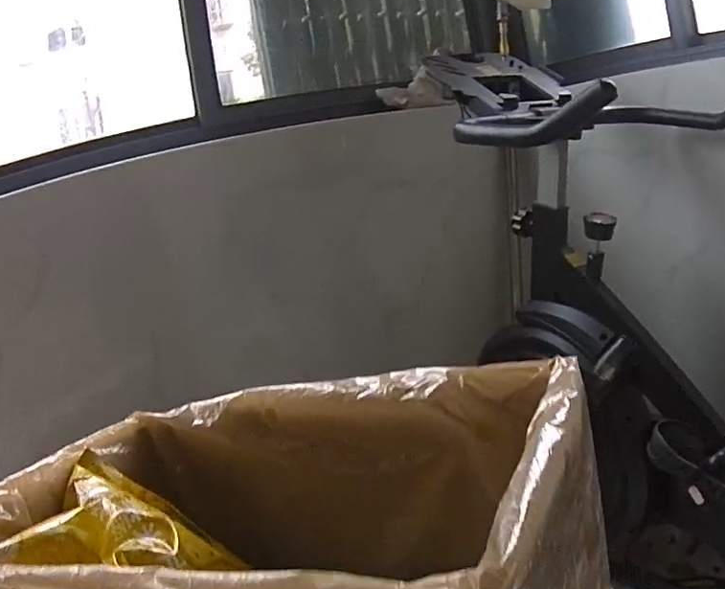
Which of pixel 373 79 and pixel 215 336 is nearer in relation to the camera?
pixel 215 336

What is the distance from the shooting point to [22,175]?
4.173ft

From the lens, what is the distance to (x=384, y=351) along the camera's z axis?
1.464 meters

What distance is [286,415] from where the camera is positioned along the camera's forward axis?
1.355 ft

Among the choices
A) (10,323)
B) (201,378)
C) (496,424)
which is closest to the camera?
(496,424)

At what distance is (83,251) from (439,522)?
3.280 feet

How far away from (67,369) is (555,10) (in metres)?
1.325

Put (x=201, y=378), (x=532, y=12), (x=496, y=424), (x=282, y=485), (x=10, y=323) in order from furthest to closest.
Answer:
(x=532, y=12), (x=201, y=378), (x=10, y=323), (x=282, y=485), (x=496, y=424)

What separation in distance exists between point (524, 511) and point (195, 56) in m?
1.388

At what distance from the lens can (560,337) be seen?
3.900 feet

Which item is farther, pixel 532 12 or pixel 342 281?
pixel 532 12

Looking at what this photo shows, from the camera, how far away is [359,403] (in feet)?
1.290

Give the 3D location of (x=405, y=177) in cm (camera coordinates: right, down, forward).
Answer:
(8.4, -24.3, 148.4)

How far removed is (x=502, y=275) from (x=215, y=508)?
1.229 metres

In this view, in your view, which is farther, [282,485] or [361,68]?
[361,68]

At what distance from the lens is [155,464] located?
1.485 feet

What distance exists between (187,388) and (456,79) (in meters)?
0.712

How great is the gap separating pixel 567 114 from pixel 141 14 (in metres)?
0.986

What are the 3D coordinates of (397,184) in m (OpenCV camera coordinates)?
(0.068, -0.228, 1.480)

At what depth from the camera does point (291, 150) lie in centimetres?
138.0

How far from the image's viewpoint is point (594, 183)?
1.437m

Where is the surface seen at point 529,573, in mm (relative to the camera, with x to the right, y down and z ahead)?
(46, 79, 190)

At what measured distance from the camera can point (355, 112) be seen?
154.5 cm
